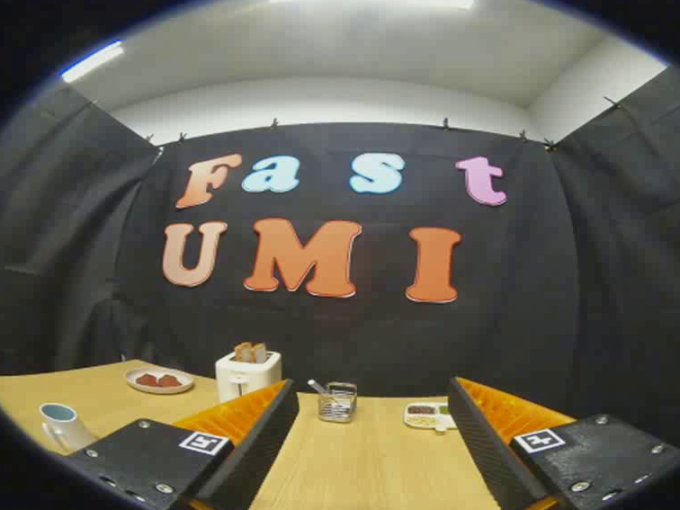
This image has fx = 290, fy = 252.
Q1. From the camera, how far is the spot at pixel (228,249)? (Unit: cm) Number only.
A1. 94.9

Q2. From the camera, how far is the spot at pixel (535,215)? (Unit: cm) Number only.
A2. 86.6

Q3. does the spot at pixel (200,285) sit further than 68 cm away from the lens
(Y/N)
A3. Y

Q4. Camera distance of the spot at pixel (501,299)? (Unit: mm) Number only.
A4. 809

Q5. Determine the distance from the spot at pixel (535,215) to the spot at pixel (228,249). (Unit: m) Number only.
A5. 1.071

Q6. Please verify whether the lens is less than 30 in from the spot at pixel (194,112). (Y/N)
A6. N

